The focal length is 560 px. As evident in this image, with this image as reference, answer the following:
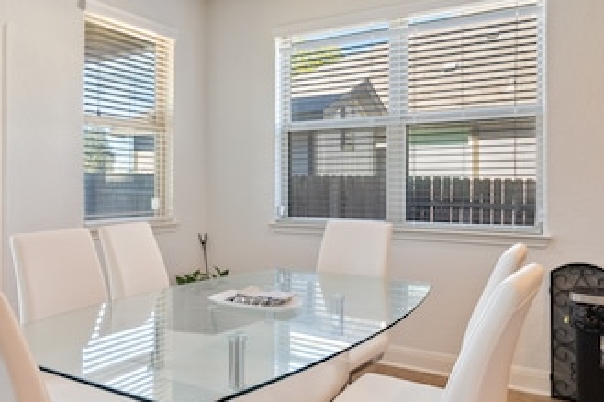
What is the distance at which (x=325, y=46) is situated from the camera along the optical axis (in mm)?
4140

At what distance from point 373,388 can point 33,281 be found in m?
1.44

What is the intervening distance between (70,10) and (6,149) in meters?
1.00

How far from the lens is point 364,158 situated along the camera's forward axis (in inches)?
160

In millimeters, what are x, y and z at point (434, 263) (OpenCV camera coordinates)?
(838, 402, 3779)

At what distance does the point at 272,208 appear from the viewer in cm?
432

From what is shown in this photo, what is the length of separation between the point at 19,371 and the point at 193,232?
136 inches

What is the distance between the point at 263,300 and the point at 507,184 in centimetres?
203

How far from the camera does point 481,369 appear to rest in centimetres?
130

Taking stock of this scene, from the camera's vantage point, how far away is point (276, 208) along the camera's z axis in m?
4.33

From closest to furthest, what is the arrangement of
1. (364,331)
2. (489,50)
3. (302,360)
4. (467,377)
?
(467,377) → (302,360) → (364,331) → (489,50)

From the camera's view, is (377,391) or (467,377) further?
(377,391)

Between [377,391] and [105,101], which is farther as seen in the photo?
[105,101]

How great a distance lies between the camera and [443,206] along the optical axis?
12.5 feet

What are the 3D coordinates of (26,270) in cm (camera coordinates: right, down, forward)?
(-117, 30, 225)

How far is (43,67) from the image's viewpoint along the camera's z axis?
3155 mm

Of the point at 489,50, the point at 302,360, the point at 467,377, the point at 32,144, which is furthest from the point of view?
the point at 489,50

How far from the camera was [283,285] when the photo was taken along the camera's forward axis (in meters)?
2.75

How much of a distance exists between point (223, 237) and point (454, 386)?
333 cm

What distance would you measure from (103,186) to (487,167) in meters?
2.52

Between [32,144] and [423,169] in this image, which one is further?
[423,169]

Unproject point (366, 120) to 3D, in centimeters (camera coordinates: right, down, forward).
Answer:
(44, -58, 402)

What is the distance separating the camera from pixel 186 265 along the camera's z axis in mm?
4385
